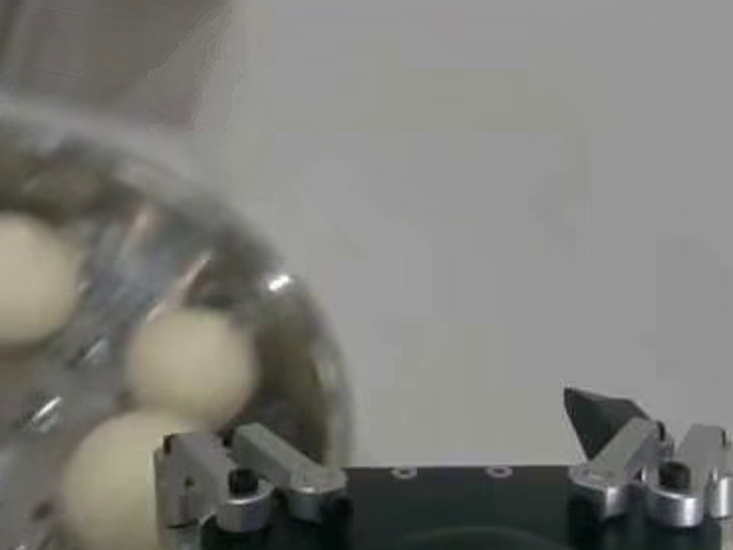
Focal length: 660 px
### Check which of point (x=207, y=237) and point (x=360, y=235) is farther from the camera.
Point (x=360, y=235).

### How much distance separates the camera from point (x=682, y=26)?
455 millimeters.

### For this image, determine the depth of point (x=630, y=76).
478 millimeters.

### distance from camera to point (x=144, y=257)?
434 millimeters.

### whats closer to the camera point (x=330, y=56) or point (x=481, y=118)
Point (x=481, y=118).

